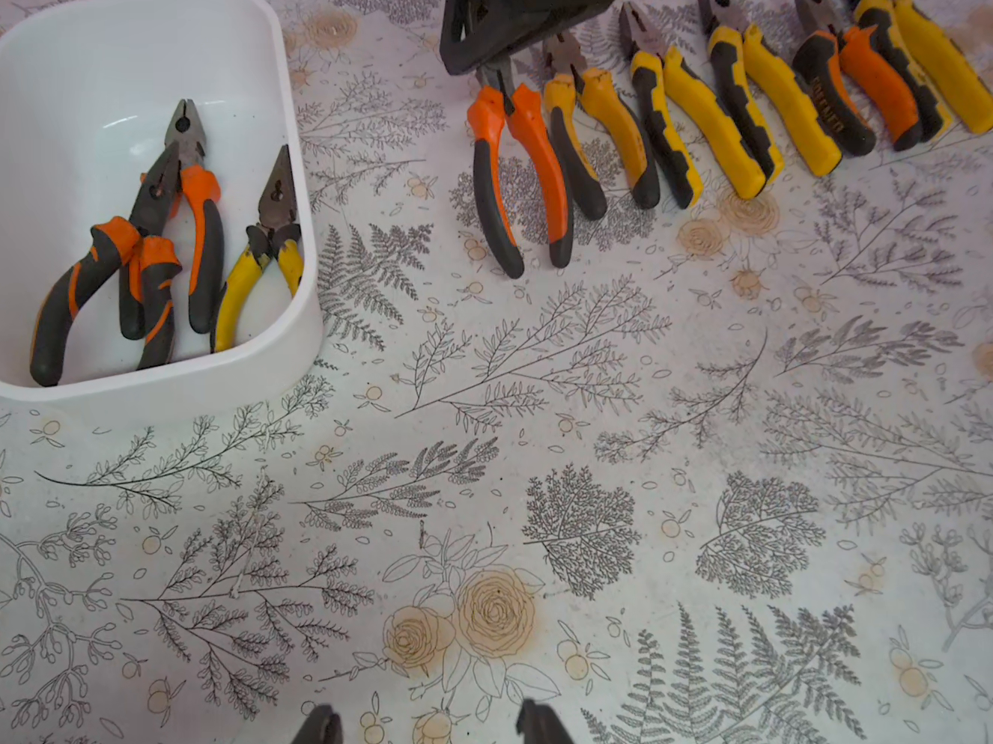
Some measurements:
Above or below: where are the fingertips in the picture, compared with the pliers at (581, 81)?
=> Below.
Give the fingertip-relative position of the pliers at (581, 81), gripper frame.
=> 3.4 inches right / 5.3 inches up / 12.7 inches forward.
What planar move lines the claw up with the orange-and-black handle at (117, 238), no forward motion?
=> 6.8 inches left / 2.2 inches up.
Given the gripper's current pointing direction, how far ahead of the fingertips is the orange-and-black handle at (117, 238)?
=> 8.6 inches.
